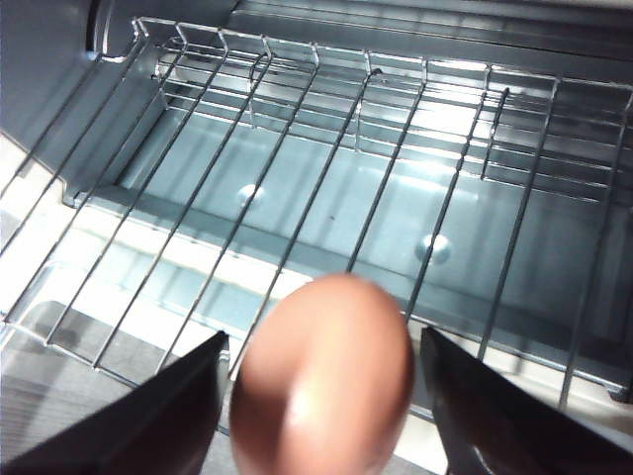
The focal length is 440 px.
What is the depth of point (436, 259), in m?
0.21
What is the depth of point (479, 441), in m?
0.09
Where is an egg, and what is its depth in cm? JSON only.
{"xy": [321, 396], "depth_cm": 9.3}
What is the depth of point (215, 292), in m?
0.22
